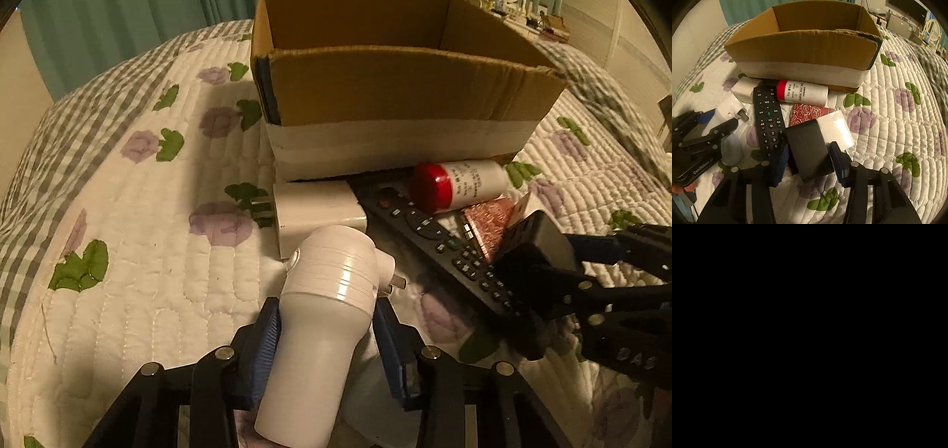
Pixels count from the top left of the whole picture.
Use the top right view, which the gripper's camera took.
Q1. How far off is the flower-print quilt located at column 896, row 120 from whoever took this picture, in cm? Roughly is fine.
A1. 12 centimetres

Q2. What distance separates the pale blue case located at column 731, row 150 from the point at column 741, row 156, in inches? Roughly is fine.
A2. 1 inch

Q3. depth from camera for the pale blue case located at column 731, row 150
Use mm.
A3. 134 millimetres

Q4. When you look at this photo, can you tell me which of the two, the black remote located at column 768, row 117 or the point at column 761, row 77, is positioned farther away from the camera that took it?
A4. the point at column 761, row 77

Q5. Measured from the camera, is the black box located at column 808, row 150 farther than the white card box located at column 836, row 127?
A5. nope

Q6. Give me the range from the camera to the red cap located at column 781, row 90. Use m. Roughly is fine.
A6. 0.15 metres

